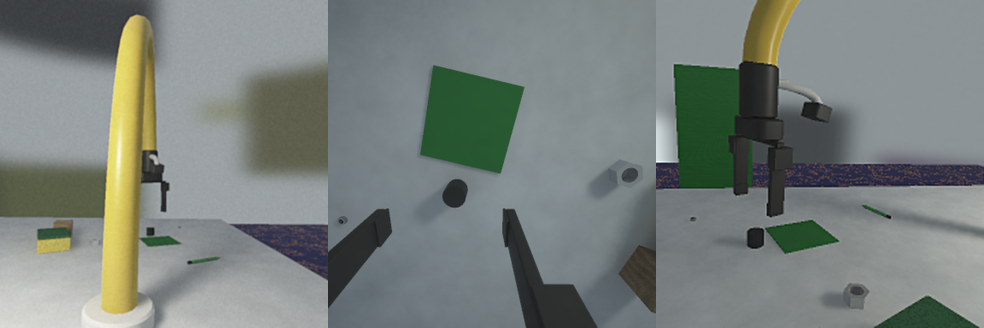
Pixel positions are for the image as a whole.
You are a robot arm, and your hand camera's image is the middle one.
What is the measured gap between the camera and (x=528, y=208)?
218 millimetres

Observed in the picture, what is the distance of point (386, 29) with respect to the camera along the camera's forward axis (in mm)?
165

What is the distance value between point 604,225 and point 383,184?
27.7 cm

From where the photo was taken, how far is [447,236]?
224 mm

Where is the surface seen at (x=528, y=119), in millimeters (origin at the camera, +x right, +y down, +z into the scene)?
(39, -48, 191)

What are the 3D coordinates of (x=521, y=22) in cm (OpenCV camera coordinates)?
(2.8, -13.5, 16.9)

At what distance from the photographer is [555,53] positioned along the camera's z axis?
177 mm

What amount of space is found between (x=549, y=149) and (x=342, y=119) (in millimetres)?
236

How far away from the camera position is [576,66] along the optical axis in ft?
0.593

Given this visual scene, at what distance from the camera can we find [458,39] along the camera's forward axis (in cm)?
17.0

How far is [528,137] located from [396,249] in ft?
0.744

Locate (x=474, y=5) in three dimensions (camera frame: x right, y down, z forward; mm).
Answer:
(-17, -150, 164)

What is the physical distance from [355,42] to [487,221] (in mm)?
244

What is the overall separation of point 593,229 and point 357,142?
303 mm

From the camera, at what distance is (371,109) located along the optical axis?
18.3 centimetres

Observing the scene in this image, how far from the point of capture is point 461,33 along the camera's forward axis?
0.169 m

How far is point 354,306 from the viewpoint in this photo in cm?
25.0
